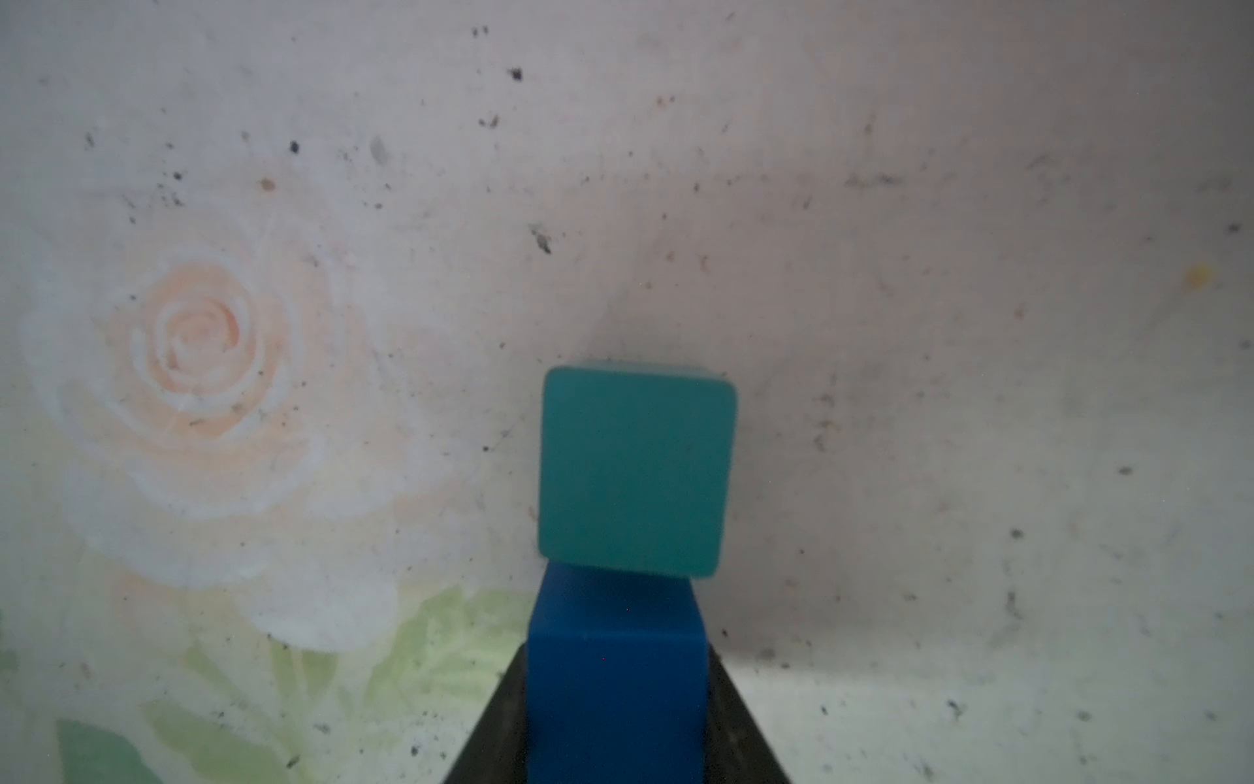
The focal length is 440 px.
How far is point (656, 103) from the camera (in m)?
0.088
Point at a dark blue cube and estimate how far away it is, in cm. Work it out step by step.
Position in the image: (616, 635)
Opposite edges: (527, 672), (708, 672)
Apparent size = 708 - 527 = 181 px
Real size ≈ 3.0 cm
Distance from the camera = focal length * real size / apparent size = 440 * 3.0 / 181 = 7.3 cm
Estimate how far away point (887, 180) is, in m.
0.086
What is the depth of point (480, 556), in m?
0.106
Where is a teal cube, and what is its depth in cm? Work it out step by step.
Position in the image: (637, 428)
Opposite edges: (541, 457), (728, 477)
Apparent size = sqrt((728 - 541)^2 + (477 - 457)^2) = 188 px
Real size ≈ 2.9 cm
Distance from the camera = focal length * real size / apparent size = 440 * 2.9 / 188 = 6.8 cm
